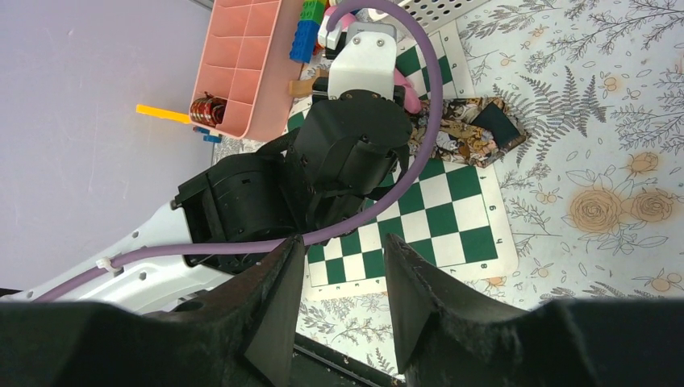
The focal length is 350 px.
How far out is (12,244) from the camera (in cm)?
62.3

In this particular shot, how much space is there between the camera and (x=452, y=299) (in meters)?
0.08

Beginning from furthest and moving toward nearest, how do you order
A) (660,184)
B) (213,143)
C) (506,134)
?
(213,143) → (506,134) → (660,184)

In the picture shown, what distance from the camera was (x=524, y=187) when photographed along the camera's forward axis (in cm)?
37.1

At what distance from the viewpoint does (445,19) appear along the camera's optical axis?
0.44 meters

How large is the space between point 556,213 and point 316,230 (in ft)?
0.83

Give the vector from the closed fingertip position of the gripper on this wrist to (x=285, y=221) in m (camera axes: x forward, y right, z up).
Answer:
(0.096, -0.041, 0.002)

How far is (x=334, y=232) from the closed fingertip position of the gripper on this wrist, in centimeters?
9.1

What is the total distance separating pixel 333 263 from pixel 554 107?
1.156 ft

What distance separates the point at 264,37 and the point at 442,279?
1.996ft

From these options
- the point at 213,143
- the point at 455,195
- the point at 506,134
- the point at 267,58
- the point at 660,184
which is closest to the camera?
the point at 660,184

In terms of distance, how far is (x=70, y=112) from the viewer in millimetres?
675

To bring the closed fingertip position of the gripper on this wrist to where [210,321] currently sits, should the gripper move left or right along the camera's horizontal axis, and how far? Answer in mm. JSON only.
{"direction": "left", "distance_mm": 21}

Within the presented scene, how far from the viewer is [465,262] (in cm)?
40.4

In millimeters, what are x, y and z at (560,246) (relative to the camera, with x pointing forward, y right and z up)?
(344, 215, -49)

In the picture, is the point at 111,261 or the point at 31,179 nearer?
the point at 111,261

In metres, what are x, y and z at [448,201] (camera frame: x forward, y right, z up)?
(0.425, 0.125, -0.004)

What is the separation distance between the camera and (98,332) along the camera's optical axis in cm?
3.2

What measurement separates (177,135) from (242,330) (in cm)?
87.7

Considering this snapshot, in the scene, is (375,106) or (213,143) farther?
(213,143)

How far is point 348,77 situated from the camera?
0.29 meters

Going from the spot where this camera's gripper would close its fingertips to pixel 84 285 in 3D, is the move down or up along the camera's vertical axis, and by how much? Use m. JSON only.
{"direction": "down", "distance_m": 0.045}

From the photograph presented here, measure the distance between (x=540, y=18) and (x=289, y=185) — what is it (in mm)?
333

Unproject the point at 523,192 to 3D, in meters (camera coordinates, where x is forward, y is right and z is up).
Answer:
(0.371, 0.191, 0.006)

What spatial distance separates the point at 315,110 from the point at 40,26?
725 millimetres

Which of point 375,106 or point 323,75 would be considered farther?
point 323,75

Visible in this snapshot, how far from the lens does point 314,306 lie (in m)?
0.56
